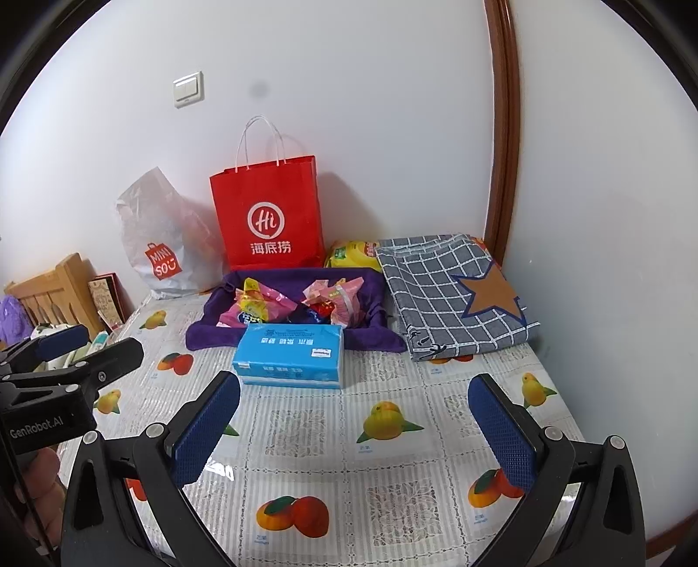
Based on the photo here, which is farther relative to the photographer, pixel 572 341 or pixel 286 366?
pixel 572 341

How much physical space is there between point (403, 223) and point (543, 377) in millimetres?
499

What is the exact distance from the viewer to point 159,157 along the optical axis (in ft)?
1.681

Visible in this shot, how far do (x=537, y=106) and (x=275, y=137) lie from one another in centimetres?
62.1

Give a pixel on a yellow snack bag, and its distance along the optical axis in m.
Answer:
[351, 255], 0.619 m

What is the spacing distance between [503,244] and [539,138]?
12.51 inches

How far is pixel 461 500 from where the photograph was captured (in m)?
0.223

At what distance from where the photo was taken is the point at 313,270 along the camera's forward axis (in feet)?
1.933

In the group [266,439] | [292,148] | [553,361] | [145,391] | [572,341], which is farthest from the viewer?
[292,148]

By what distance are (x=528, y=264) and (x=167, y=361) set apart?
0.817 meters

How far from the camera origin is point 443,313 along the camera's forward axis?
0.468m

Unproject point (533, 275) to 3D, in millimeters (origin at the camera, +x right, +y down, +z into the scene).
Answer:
(430, -52, 543)

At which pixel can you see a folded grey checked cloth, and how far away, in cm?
(449, 292), 52.2 cm

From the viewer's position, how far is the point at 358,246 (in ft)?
2.114

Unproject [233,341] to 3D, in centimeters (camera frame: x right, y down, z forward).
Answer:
(-21.4, 7.8, 43.6)

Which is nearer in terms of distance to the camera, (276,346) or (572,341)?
(276,346)

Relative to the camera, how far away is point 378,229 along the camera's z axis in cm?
68.5

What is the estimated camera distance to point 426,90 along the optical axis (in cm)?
48.3

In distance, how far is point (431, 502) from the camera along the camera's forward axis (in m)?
0.228

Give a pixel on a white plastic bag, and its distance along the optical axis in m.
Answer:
[161, 244], 0.481 m

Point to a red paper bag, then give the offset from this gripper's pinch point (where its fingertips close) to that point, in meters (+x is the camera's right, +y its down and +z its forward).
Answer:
(268,214), offset (-0.181, -0.209, 0.396)

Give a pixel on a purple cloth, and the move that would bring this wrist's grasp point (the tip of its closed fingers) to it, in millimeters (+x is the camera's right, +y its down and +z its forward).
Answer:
[204,336], offset (-274, 35, 303)

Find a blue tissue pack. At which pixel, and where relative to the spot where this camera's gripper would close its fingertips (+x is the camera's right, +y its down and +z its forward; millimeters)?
(289, 356), offset (-89, 44, 222)
